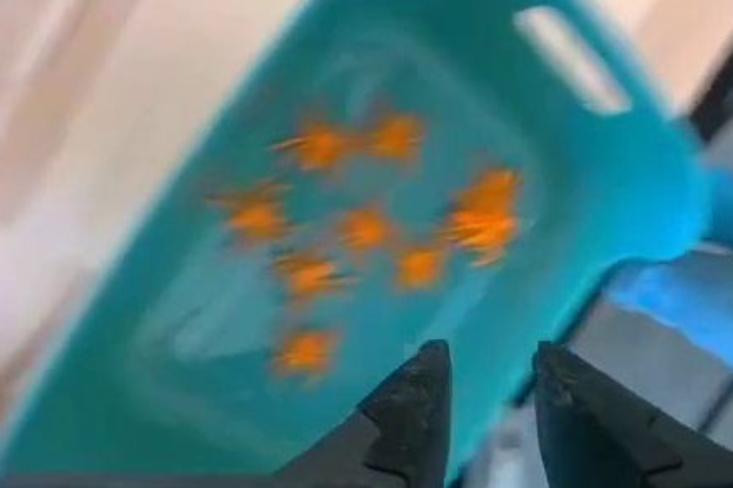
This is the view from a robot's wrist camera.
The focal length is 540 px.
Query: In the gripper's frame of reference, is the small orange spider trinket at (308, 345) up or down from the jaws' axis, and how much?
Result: 49 mm down
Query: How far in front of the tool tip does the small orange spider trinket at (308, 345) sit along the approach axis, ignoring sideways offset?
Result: 106 mm
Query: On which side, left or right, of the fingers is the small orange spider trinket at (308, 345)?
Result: left
